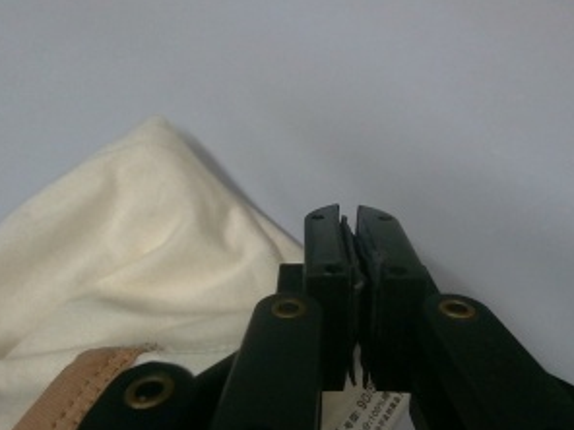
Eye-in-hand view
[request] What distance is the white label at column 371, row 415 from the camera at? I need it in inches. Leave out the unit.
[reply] 4.1
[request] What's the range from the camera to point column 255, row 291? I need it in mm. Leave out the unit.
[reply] 108
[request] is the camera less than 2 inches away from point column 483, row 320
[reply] No
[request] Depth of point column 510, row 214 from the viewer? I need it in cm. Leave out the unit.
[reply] 13.4
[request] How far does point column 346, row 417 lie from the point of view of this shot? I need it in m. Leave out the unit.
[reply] 0.104
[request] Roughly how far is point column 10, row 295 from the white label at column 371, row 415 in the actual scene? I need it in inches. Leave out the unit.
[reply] 4.5
